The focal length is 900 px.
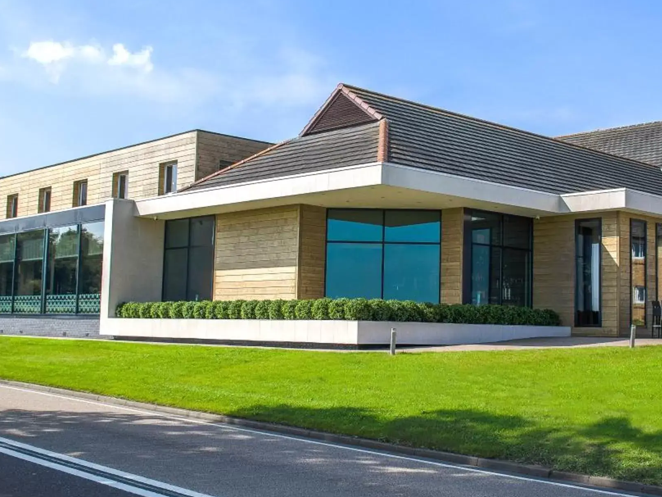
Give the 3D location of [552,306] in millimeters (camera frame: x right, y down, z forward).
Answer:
(6788, 1768, 27231)

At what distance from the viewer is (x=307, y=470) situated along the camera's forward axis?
1017 cm

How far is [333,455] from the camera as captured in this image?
11.4 m

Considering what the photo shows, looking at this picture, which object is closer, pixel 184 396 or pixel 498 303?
pixel 184 396

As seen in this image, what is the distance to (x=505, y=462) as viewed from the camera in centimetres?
1090

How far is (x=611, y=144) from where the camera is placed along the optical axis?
4234 centimetres

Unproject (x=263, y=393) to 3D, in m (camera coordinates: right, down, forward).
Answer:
(-1.22, 2.65, 16.56)

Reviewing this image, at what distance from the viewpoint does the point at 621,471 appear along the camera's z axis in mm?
10139

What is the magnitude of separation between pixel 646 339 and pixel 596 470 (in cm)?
1588

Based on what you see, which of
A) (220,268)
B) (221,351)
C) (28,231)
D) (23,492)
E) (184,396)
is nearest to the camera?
(23,492)

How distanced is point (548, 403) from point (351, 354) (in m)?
7.86

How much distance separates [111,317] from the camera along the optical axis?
3160 cm

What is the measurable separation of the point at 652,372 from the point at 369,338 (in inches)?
349

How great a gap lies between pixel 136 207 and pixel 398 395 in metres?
19.0

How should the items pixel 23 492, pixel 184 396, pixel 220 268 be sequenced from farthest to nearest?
pixel 220 268 → pixel 184 396 → pixel 23 492

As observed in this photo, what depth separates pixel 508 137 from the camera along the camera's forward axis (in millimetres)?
31224

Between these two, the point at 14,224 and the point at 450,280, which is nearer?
the point at 450,280

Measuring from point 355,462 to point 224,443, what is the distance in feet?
6.75

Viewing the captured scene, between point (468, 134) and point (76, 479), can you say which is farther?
point (468, 134)

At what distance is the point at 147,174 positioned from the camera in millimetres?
40559

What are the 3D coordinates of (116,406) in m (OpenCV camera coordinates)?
(-3.85, 2.83, 16.50)

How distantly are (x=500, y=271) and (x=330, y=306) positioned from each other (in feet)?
19.5

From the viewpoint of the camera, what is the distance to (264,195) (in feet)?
85.6
